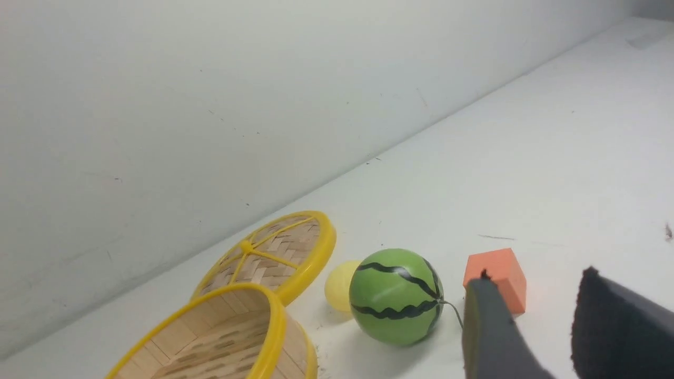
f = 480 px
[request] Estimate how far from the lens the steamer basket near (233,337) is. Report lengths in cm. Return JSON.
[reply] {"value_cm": 49.5}
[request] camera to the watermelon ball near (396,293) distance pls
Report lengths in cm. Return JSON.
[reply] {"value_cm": 35.9}
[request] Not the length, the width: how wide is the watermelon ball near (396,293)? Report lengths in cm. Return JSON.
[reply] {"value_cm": 7.3}
